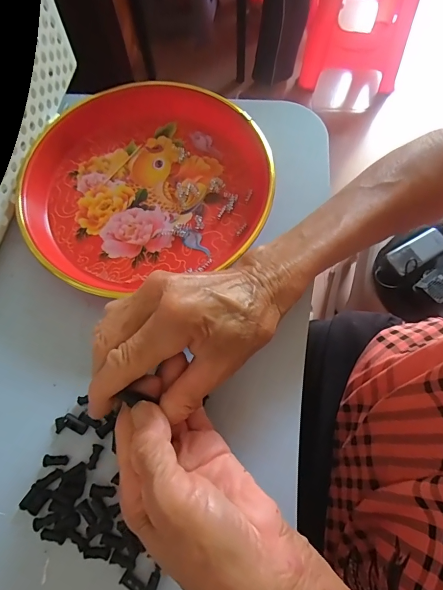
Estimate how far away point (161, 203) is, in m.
0.314
